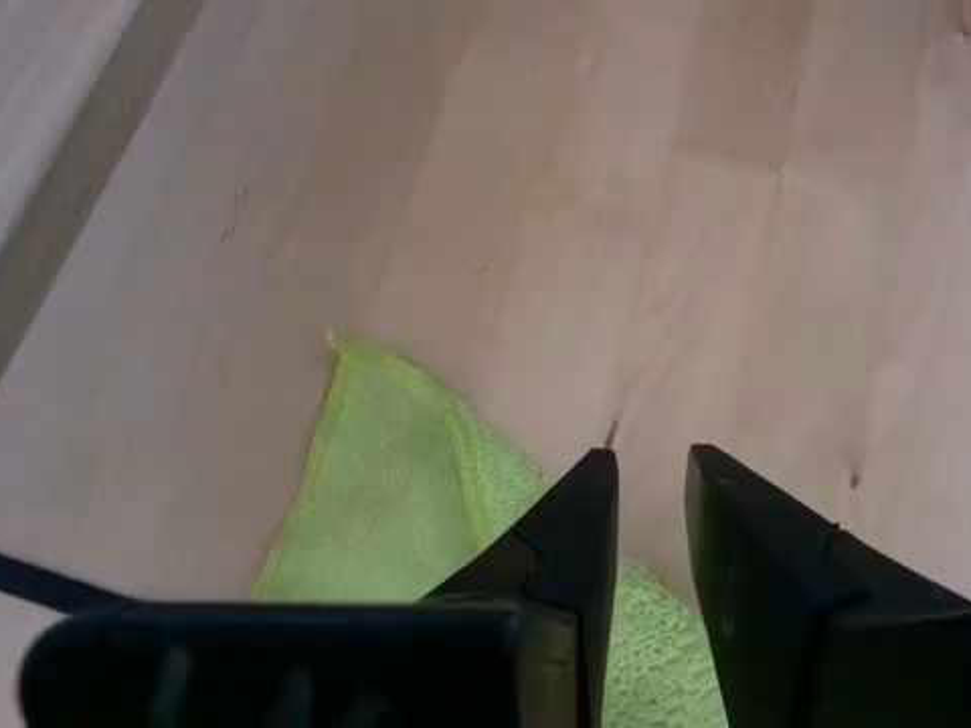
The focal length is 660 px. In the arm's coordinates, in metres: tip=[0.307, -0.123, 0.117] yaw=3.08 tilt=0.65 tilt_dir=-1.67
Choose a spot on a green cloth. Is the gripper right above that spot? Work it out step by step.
Green cloth: at (397, 508)
Going straight down, the gripper lands at: (600, 530)
Error right in the image ≈ -0.071 m
Error up in the image ≈ 0.007 m
Image right, in the arm's axes = (cos(yaw), sin(yaw)) = (cos(3.08), sin(3.08)) = (-0.998, 0.062)
Image up, in the arm's axes = (-sin(yaw), cos(yaw)) = (-0.062, -0.998)
Move = error right × image right + error up × image up = -0.071 × (-0.998, 0.062) + 0.007 × (-0.062, -0.998) = (0.070, -0.011) m
New position = tip + move = (0.307, -0.123) + (0.070, -0.011) = (0.377, -0.134) m
Length of the move = √(0.070² + (-0.011)²) = 0.071 m
Lined up (within 0.02 m)? 0.071 ≥ 0.02, so no
